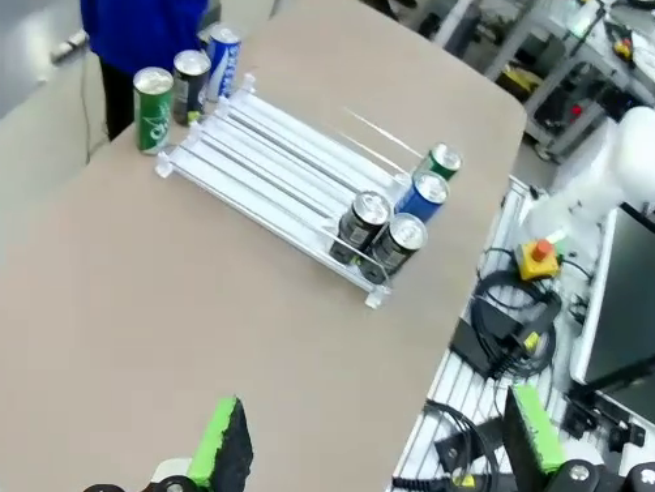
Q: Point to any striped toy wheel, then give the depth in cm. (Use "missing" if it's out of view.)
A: missing
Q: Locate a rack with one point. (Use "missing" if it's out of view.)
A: [277, 167]
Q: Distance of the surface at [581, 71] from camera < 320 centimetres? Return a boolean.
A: True
